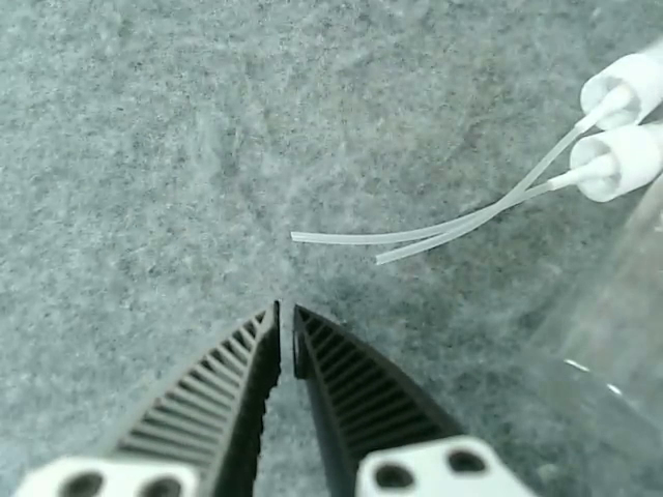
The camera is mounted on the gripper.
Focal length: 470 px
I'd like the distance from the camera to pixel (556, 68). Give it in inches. 7 in
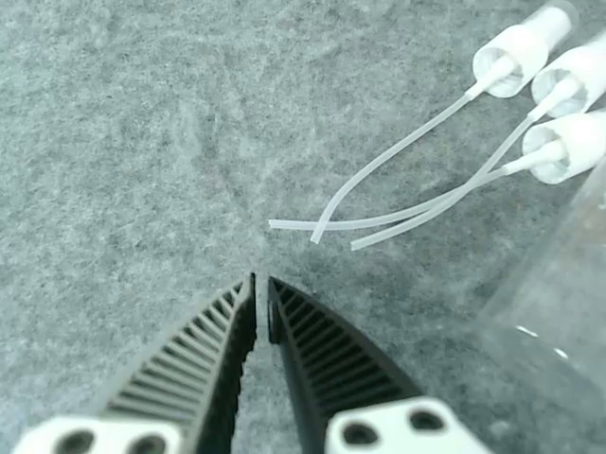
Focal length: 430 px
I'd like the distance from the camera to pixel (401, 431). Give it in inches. 3 in
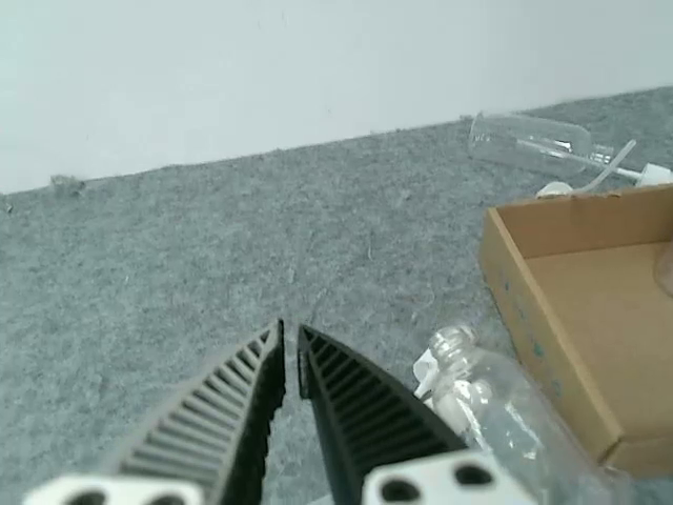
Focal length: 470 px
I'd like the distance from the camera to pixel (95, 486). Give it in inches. 3 in
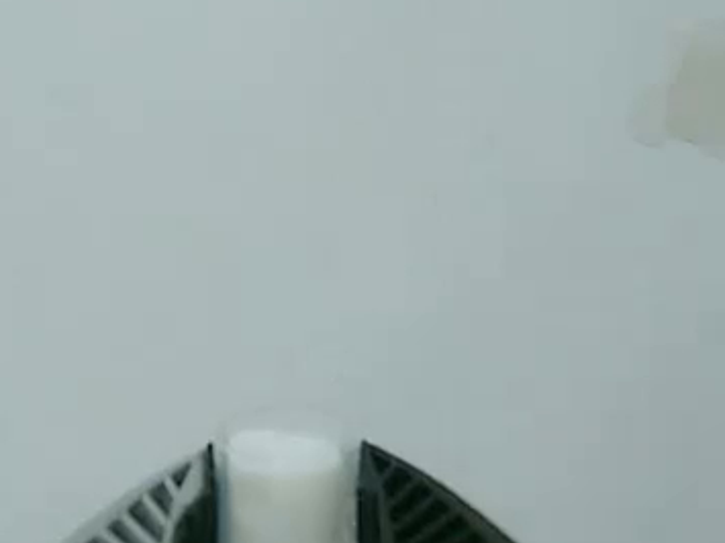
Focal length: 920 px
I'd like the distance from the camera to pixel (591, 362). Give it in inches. 20 in
